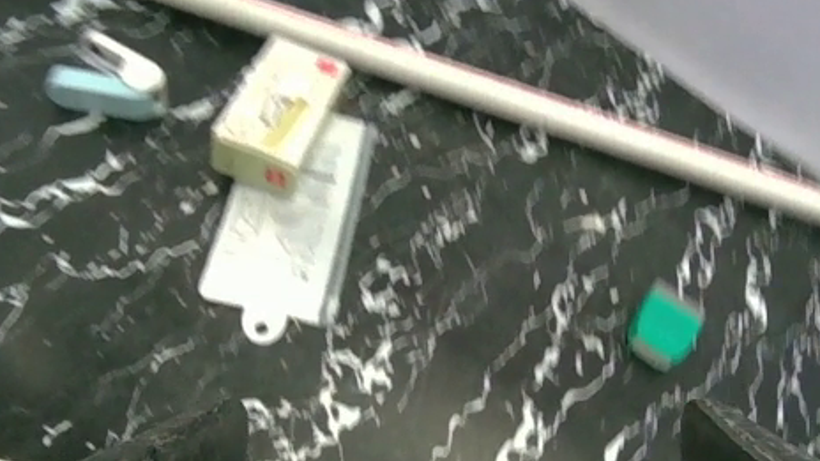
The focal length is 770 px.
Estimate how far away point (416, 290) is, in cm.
51.0
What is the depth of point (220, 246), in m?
0.479
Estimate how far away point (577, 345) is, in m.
0.526
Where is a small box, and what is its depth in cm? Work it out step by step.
Position in the image: (267, 126)
Endpoints: (234, 94), (318, 134)
Size in the image = sqrt((318 - 234)^2 + (134 - 94)^2) = 93 px
Physical size ≈ 5.9 cm
Depth = focal length * physical size / size in the image = 770 * 5.9 / 93 = 48.8 cm
